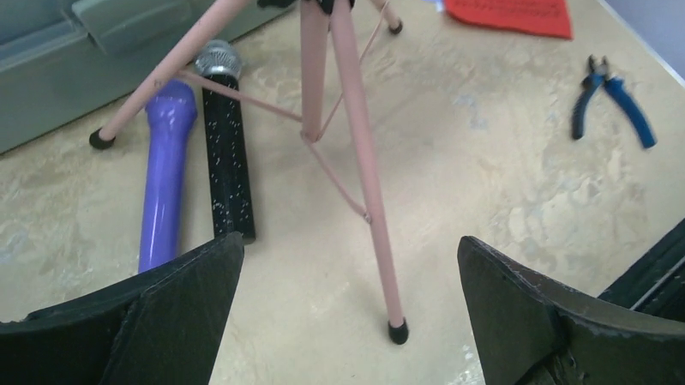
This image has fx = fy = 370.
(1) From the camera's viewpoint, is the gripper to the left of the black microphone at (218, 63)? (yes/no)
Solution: no
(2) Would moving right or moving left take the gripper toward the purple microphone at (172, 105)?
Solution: left
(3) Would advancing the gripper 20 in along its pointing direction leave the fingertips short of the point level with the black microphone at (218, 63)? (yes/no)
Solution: no
